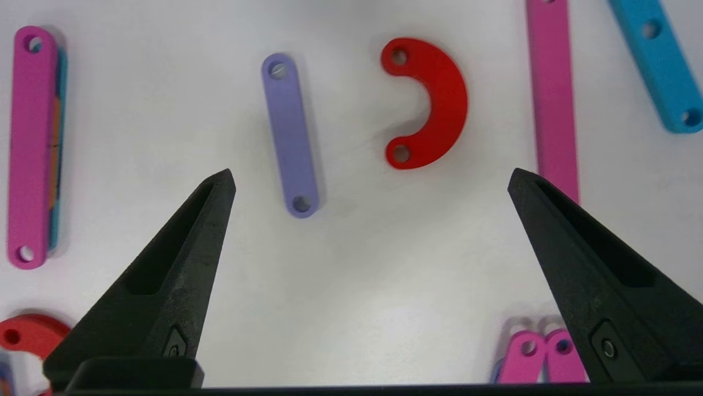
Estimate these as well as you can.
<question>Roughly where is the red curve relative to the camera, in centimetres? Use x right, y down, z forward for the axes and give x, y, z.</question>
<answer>(4.6, -4.8, 18.8)</answer>
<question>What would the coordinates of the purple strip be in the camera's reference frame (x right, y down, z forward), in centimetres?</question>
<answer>(-3.1, -3.2, 19.1)</answer>
